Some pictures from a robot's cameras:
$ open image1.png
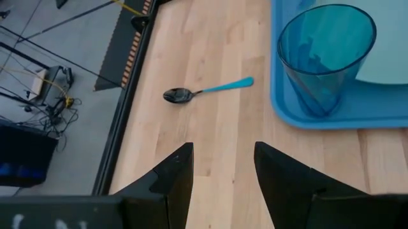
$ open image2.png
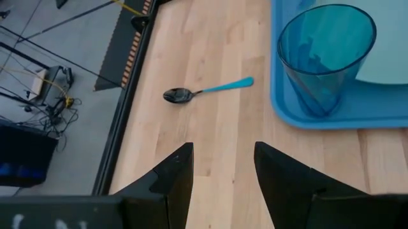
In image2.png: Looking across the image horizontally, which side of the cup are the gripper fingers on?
left
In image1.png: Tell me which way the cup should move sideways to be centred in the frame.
left
